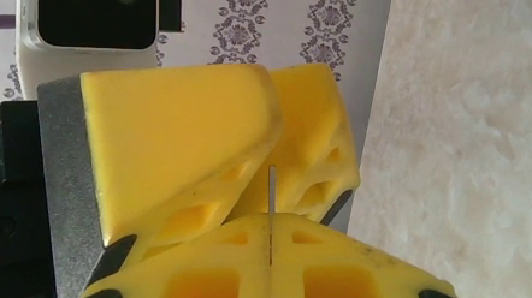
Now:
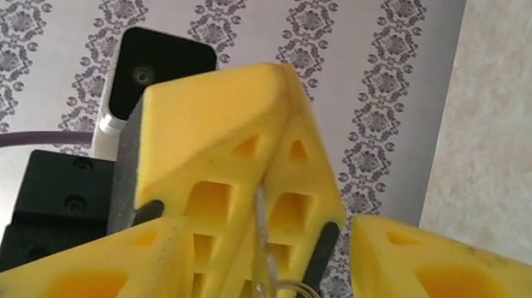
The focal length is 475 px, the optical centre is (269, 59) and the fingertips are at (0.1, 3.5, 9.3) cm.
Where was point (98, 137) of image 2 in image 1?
[23, 54]
